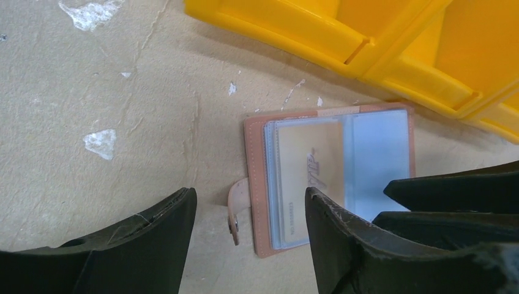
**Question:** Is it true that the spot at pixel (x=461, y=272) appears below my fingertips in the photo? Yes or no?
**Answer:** Yes.

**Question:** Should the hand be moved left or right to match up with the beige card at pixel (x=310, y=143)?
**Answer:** For the beige card, it's right.

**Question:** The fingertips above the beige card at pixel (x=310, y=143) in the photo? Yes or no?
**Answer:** No.

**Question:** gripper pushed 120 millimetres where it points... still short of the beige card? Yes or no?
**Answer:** no

